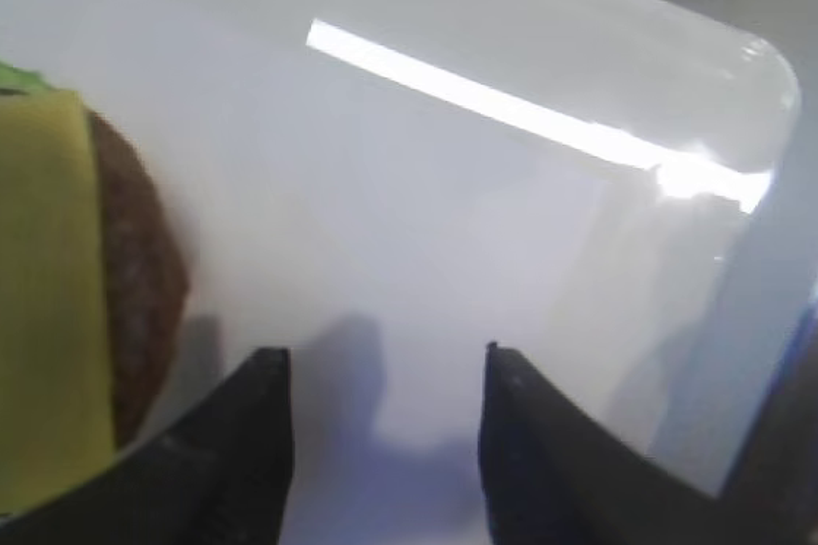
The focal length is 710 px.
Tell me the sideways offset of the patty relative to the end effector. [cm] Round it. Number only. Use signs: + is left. +5
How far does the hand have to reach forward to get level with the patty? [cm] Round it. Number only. 3
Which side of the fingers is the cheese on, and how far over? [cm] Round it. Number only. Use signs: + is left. +7
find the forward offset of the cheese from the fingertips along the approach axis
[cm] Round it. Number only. 2
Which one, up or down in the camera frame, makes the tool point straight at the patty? up
